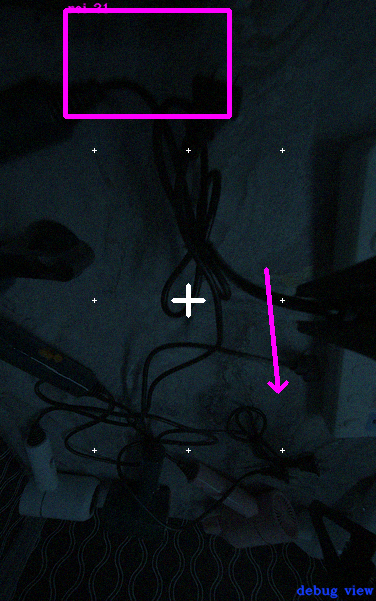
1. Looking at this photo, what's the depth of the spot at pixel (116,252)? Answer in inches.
Somewhere near 8.2 in.
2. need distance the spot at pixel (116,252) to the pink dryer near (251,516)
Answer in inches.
Best guess: 18.9 in.
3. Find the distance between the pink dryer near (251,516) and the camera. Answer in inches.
14.9 in or so.
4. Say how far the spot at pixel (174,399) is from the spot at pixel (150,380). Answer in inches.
That's roughly 1.7 in.
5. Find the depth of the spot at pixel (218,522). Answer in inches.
It's roughly 16.3 in from the lens.
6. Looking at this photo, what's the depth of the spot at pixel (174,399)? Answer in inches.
About 11.9 in from the camera.
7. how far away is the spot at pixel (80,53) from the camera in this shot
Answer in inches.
It's roughly 5.6 in from the lens.
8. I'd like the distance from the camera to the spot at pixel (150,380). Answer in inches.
11.3 in.
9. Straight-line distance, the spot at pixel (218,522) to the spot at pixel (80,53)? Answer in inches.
My estimate is 25.5 in.
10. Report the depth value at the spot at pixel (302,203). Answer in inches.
Somewhere near 6.9 in.
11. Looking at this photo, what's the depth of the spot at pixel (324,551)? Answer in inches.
It's roughly 9.3 in from the lens.
